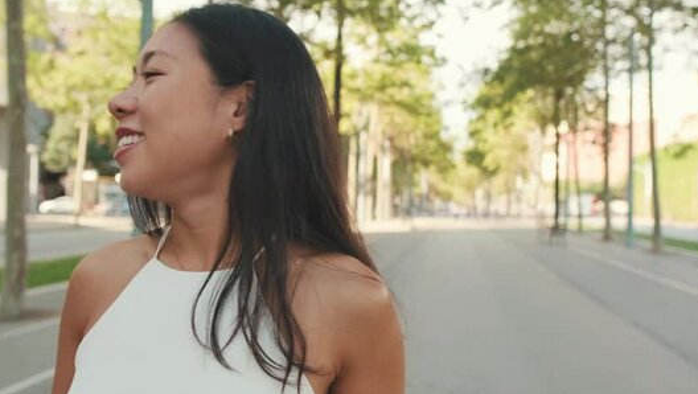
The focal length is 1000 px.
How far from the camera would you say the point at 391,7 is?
22791 mm

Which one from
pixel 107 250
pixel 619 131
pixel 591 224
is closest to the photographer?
pixel 107 250

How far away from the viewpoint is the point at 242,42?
1.49 meters

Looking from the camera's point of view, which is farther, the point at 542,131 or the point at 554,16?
the point at 542,131

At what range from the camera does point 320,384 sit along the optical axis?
4.53 ft

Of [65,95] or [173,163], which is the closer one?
[173,163]

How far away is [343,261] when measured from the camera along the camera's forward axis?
1444 mm

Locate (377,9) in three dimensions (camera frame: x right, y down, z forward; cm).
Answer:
(66, -435, 2316)

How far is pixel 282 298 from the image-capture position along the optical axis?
54.0 inches

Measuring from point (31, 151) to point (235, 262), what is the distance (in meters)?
60.5

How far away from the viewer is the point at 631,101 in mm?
35357

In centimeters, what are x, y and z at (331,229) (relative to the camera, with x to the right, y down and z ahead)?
(-3, 5, 154)

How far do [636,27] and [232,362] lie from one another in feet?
95.7

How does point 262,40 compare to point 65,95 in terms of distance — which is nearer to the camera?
point 262,40

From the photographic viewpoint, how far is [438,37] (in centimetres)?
2354

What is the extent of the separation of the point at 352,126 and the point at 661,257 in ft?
68.6

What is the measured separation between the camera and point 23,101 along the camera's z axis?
12.7 m

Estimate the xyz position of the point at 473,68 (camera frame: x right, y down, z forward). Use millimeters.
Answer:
(4201, -4335, 33403)

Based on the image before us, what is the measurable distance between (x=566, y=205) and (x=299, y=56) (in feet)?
173

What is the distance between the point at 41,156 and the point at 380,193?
26201 millimetres

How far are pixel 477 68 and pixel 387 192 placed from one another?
124 ft

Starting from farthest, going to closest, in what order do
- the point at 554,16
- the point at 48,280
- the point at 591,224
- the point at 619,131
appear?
the point at 591,224 > the point at 619,131 > the point at 554,16 > the point at 48,280

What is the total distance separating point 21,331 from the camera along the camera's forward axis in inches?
455
